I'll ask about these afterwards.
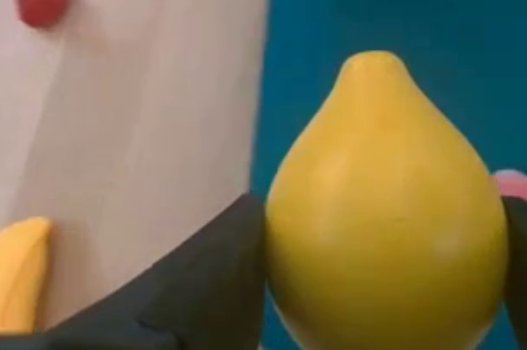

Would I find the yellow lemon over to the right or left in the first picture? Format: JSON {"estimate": "right"}
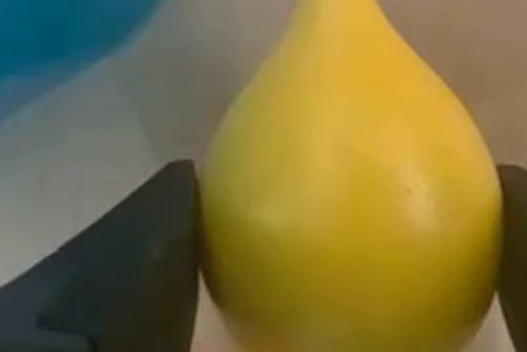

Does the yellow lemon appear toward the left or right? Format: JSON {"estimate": "right"}
